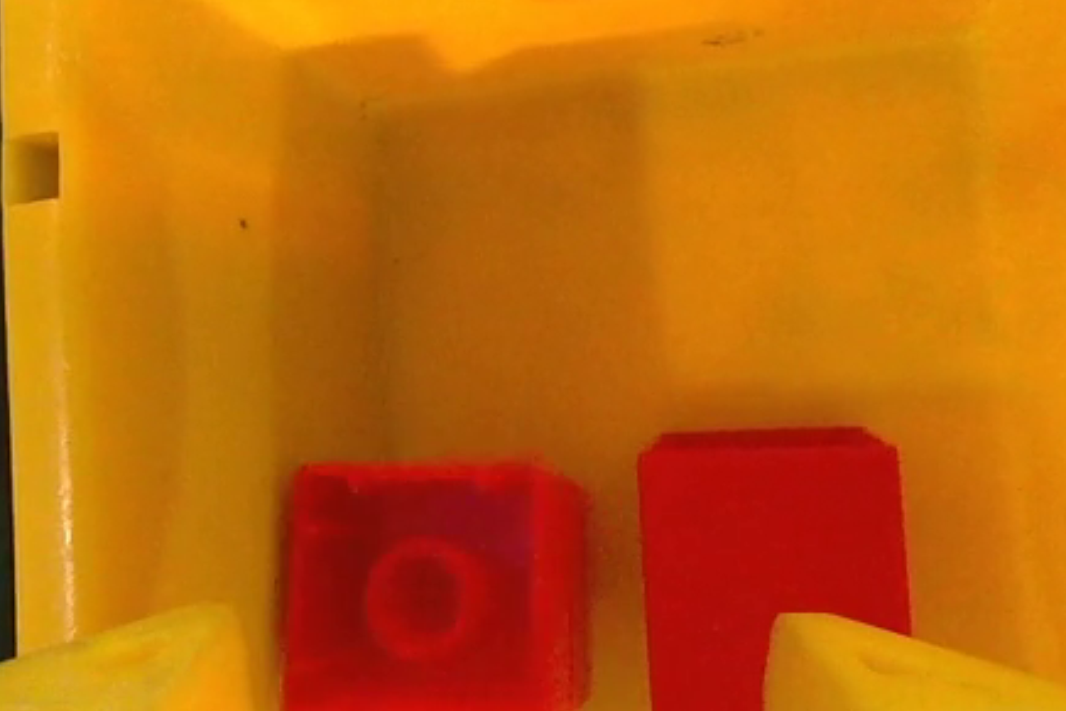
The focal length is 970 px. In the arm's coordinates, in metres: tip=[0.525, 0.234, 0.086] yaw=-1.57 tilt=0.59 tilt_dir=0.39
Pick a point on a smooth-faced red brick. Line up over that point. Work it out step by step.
Smooth-faced red brick: pixel (773, 587)
Spot straight below the gripper: (557, 612)
Offset right in the picture ≈ 0.025 m
Offset up in the picture ≈ 0.002 m
Picture right, in the arm's axes = (cos(yaw), sin(yaw)) = (cos(-1.57), sin(-1.57)) = (0.001, -1.000)
Picture up, in the arm's axes = (-sin(yaw), cos(yaw)) = (1.000, 0.001)
Move = offset right * picture right + offset up * picture up = 0.025 * (0.001, -1.000) + 0.002 * (1.000, 0.001) = (0.002, -0.025) m
New position = tip + move = (0.525, 0.234) + (0.002, -0.025) = (0.527, 0.209) m
Distance to move = sqrt(0.002^2 + (-0.025)^2) = 0.025 m
Lined up before the move (within 0.02 m)? 0.025 >= 0.02, so no
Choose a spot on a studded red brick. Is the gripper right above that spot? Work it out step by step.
Studded red brick: pixel (434, 606)
Spot straight below the gripper: (557, 612)
Offset right in the picture ≈ -0.015 m
Offset up in the picture ≈ -0.001 m
Picture right, in the arm's axes = (cos(yaw), sin(yaw)) = (cos(-1.57), sin(-1.57)) = (0.001, -1.000)
Picture up, in the arm's axes = (-sin(yaw), cos(yaw)) = (1.000, 0.001)
Move = offset right * picture right + offset up * picture up = -0.015 * (0.001, -1.000) + (-0.001) * (1.000, 0.001) = (-0.001, 0.015) m
New position = tip + move = (0.525, 0.234) + (-0.001, 0.015) = (0.524, 0.249) m
Distance to move = sqrt((-0.001)^2 + 0.015^2) = 0.015 m
Lined up (within 0.02 m)? 0.015 < 0.02, so yes
